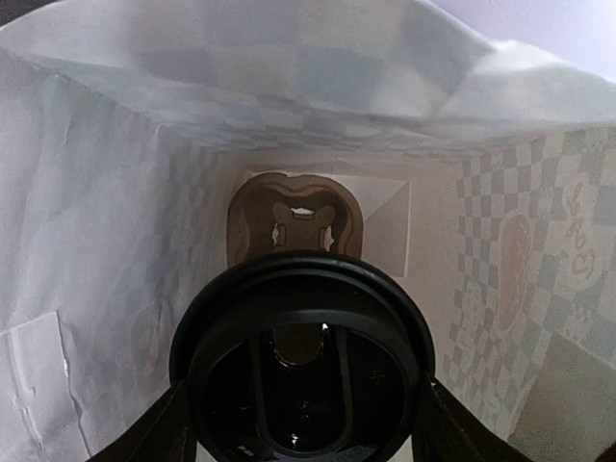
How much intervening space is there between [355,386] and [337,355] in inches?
0.45

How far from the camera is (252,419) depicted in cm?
8.2

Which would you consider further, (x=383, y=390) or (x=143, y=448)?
(x=383, y=390)

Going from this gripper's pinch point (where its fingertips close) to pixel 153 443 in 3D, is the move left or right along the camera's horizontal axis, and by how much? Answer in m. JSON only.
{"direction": "left", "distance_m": 0.036}

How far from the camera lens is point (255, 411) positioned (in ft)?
0.270

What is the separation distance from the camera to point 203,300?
0.090 metres

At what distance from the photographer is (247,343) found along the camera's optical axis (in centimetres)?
8.1

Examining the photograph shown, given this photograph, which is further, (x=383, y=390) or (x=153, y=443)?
(x=383, y=390)

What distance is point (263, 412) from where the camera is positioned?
8.1 centimetres

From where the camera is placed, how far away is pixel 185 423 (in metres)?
0.080

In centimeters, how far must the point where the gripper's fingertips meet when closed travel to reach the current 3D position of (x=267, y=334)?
2.8

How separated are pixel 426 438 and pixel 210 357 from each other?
6.5cm

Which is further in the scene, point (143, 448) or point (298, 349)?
point (298, 349)

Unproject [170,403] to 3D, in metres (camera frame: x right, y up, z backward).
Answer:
(-0.034, -0.046, -0.075)

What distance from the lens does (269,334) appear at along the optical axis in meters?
0.083

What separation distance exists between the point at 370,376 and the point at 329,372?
0.012 m

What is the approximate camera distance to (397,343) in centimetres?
8.1

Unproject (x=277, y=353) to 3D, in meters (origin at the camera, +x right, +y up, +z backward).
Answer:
(-0.006, -0.034, -0.085)

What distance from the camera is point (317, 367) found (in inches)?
3.37

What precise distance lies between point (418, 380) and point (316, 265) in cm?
4.5

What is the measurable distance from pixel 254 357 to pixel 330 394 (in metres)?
0.024

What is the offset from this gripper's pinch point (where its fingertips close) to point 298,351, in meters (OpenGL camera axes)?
(-0.001, 0.019, 0.008)

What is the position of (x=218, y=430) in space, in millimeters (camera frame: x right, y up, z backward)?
(-24, -58, -81)
